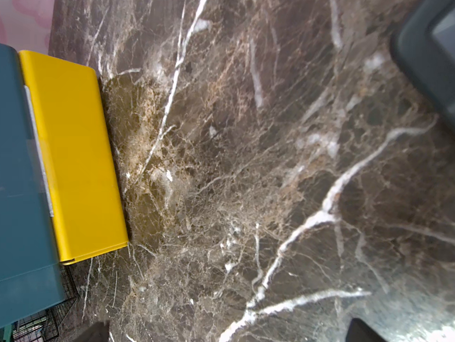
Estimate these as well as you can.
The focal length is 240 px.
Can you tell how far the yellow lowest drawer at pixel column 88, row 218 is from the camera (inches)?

9.5 inches

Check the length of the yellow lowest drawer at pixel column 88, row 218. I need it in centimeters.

20.5 centimeters

